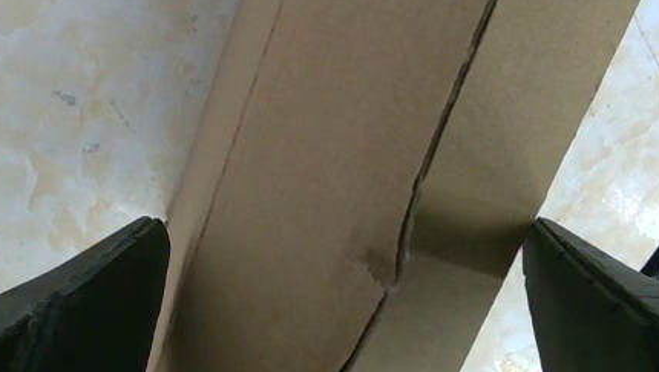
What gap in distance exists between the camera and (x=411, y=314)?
0.132 metres

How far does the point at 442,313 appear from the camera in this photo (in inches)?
5.31

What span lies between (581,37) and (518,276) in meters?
0.263

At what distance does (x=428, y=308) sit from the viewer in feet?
0.436

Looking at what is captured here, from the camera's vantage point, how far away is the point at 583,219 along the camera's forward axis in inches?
13.93

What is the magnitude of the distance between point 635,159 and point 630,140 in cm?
1.2

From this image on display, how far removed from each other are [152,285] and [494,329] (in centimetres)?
27.5

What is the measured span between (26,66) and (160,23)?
0.061m

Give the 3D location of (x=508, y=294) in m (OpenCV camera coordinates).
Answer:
(0.099, 0.060, 0.367)

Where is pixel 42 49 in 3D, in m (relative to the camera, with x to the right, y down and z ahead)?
(-0.126, -0.060, 0.288)

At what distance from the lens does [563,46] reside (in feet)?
0.384

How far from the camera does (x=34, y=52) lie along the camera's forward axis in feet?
0.946

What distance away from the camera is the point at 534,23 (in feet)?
0.369

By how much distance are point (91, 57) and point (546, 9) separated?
0.759ft

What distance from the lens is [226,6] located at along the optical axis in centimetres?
29.0

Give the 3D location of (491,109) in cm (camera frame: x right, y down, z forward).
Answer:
(2.9, -1.4, 11.7)

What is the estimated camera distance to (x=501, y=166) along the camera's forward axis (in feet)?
0.409
